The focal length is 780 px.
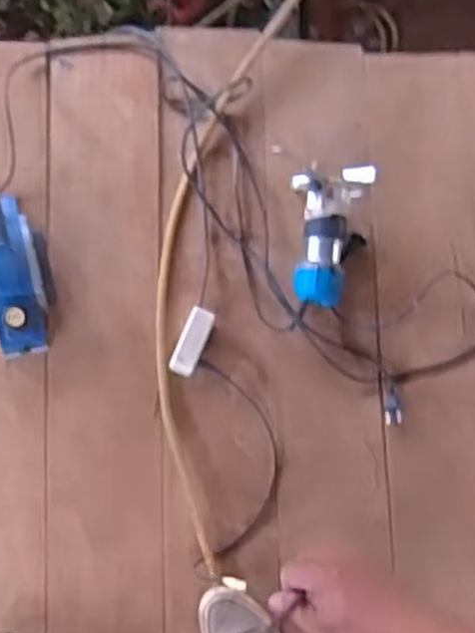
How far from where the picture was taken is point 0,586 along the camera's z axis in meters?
1.146

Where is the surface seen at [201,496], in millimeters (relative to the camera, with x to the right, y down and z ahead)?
(-60, 294, 1244)

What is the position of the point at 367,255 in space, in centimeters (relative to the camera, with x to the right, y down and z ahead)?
(21.7, -9.8, 137.1)

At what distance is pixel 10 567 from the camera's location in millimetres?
1155

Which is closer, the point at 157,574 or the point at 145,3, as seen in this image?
the point at 157,574

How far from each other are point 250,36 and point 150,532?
89.4cm

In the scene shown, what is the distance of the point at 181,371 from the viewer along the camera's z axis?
125.1cm

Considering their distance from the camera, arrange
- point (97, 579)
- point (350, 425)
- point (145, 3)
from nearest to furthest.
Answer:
point (97, 579), point (350, 425), point (145, 3)

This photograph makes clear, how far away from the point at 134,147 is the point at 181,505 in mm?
611

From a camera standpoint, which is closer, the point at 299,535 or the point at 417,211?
the point at 299,535

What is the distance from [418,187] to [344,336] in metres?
0.295

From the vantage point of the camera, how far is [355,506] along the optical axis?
127.6cm

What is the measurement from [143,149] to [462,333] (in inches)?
24.64

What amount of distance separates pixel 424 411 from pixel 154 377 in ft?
1.489

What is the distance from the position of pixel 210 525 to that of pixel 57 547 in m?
0.245

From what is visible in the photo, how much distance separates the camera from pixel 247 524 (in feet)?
4.084

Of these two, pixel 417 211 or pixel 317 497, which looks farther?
pixel 417 211

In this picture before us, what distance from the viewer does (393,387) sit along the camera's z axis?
1323 mm

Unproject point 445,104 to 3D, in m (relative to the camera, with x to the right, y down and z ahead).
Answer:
(0.357, -0.365, 1.449)

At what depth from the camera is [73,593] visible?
1.165m

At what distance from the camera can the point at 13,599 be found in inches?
45.13

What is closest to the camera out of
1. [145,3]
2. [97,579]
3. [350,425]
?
[97,579]

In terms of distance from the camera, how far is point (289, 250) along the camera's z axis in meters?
1.347
